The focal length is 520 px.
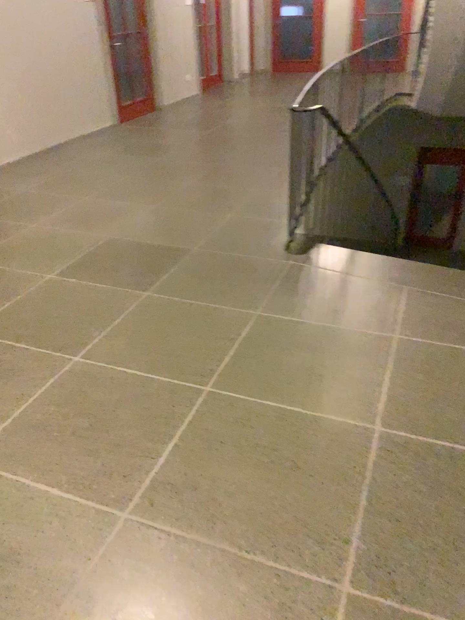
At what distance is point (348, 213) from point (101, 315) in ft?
7.20

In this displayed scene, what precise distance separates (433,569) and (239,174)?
13.2 ft

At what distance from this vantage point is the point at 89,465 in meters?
1.88

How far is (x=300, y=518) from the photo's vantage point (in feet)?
5.44

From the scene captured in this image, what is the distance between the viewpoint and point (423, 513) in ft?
5.43

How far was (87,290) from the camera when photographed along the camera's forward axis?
120 inches

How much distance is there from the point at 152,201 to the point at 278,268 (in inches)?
64.5

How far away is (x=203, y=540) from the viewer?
1.60 meters

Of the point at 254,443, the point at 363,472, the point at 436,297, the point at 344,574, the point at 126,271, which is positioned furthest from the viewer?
the point at 126,271

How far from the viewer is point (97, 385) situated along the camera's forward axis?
2279mm

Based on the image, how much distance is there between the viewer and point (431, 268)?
315cm

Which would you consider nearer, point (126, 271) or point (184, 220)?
point (126, 271)

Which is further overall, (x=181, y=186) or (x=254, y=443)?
(x=181, y=186)

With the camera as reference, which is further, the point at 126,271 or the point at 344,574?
the point at 126,271

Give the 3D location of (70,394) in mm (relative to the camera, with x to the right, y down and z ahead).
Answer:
(-697, 396, 2229)

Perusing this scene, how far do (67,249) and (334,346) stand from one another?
206cm

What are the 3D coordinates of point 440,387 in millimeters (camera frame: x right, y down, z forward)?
(889, 358, 2188)

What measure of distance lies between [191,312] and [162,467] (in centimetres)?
109

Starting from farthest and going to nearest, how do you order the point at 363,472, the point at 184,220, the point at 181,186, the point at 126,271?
the point at 181,186, the point at 184,220, the point at 126,271, the point at 363,472

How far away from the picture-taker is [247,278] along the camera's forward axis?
10.2 ft

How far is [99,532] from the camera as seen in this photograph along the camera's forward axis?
163cm

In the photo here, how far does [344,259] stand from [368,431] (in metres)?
1.55

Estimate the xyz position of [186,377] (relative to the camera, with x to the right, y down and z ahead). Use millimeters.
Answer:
(-202, 334, 2311)
